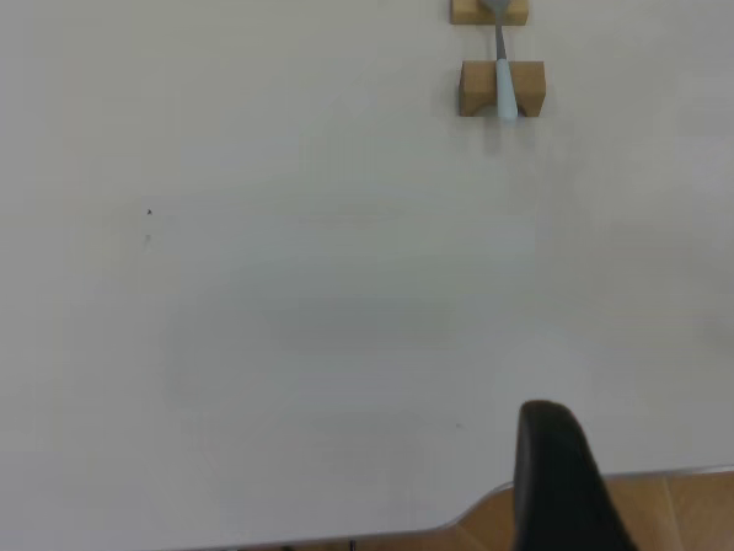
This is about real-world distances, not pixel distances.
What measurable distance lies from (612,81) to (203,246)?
13.36 inches

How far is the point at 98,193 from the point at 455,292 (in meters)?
0.267

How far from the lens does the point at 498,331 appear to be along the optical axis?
1.642 feet

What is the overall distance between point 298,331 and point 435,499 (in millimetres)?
141

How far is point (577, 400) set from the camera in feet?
1.570

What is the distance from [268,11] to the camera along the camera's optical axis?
631 mm

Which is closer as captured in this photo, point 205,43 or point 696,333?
point 696,333

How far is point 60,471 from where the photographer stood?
0.467 metres

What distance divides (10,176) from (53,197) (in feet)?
0.127

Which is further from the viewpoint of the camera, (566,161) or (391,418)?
(566,161)

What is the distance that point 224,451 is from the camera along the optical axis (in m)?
0.470

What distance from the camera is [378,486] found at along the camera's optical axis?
458 mm

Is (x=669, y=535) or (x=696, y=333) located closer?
(x=696, y=333)

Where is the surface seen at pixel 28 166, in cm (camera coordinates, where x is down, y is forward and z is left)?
(-8.0, 56.7, 24.8)

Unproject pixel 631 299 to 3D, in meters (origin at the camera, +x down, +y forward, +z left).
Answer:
(0.016, 0.509, -0.179)

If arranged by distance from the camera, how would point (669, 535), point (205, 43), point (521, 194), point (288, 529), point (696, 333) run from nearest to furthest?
point (288, 529) < point (696, 333) < point (521, 194) < point (205, 43) < point (669, 535)

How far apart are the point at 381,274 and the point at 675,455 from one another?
0.220 metres

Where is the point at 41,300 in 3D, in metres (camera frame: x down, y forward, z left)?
(0.017, 0.518, 0.219)

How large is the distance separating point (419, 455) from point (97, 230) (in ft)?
0.904

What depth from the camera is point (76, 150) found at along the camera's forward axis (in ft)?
1.876

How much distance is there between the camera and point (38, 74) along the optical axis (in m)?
0.606

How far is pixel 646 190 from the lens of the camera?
54.7 cm

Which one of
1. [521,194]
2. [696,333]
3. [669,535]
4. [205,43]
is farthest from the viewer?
[669,535]
